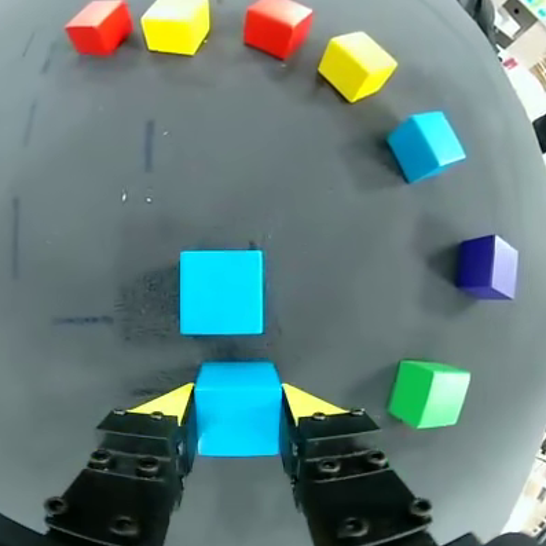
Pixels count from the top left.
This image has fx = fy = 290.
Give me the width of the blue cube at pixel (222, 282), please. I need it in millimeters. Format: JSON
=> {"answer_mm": 29}
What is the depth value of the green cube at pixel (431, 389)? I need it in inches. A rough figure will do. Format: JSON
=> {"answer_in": 4}
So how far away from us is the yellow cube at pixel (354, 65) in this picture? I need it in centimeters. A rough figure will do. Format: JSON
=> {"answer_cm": 11}
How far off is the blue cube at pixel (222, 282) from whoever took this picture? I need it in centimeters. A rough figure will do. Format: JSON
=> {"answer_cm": 10}
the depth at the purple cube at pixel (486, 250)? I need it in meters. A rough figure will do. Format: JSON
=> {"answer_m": 0.12}
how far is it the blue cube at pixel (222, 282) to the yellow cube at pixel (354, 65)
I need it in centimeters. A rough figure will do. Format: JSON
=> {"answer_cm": 13}
